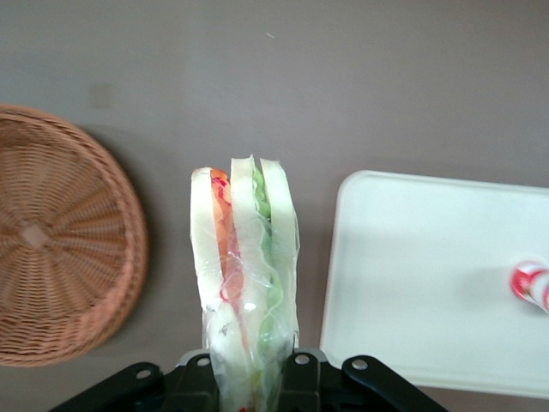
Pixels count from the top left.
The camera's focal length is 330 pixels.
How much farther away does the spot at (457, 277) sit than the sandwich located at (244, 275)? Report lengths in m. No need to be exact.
0.28 m
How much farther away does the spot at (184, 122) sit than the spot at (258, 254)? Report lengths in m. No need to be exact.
0.26 m
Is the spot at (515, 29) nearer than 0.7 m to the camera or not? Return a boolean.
True
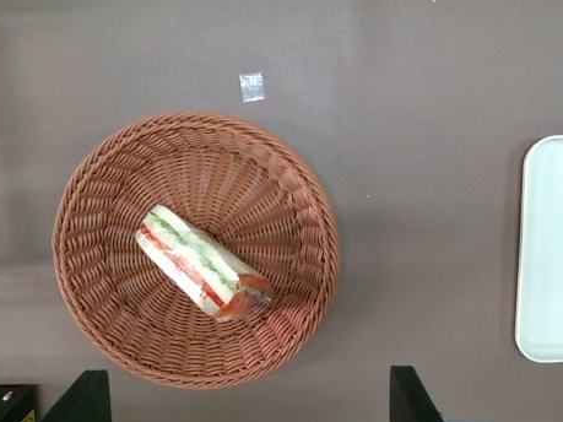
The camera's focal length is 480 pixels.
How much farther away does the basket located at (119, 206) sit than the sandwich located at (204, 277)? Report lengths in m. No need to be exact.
0.08 m
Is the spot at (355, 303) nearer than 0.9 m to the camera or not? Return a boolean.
True
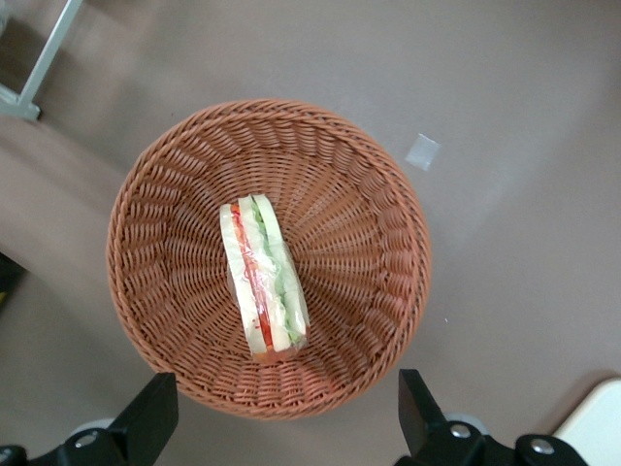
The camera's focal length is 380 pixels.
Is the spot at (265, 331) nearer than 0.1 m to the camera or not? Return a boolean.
False
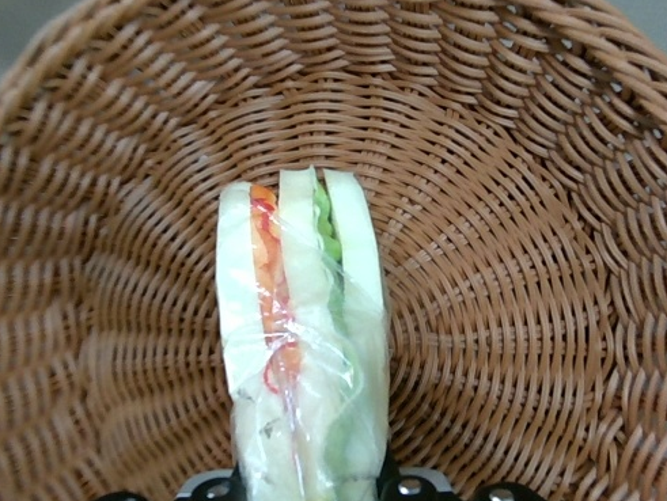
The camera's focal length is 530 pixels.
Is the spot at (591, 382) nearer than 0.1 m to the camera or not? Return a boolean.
False
